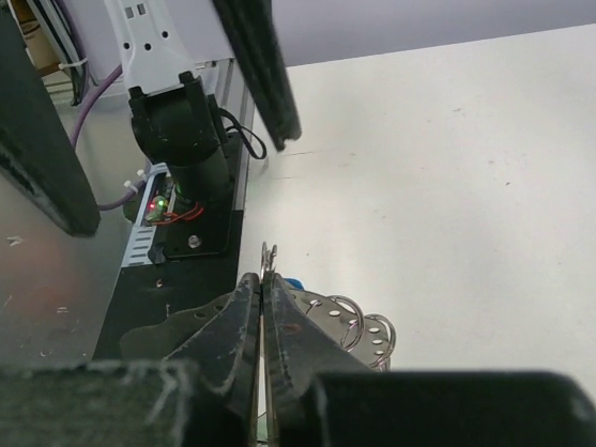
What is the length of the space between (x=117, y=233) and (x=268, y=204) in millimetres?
173

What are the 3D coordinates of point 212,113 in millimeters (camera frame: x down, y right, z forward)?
(-114, -90, 475)

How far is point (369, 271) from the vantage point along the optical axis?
0.428 metres

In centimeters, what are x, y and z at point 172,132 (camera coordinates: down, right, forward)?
(-8.6, -11.9, 42.9)

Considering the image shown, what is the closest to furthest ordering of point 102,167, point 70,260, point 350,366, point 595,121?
point 350,366, point 70,260, point 595,121, point 102,167

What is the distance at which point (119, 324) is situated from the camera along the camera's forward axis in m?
0.421

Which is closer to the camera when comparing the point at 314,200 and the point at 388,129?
the point at 314,200

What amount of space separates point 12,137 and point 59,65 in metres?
0.741

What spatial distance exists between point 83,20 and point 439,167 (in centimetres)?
58.5

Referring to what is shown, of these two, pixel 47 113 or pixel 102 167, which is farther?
pixel 102 167

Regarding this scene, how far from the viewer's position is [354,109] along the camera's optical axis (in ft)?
1.966

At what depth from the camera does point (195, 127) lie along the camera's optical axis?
432mm

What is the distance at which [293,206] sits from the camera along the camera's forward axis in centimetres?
49.5

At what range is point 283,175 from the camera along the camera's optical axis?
0.531 metres

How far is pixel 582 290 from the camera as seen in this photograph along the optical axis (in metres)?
0.389

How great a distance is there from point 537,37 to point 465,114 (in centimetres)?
20.4

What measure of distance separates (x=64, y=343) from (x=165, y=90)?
253mm

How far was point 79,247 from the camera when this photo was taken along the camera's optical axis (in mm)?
498

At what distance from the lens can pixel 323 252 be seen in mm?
448

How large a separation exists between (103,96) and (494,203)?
23.11 inches

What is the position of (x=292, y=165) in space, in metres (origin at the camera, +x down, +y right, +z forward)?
(-0.068, -0.007, 0.542)

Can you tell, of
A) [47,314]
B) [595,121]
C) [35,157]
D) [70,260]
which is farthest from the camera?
[595,121]

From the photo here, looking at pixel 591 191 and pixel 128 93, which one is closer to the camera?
pixel 128 93
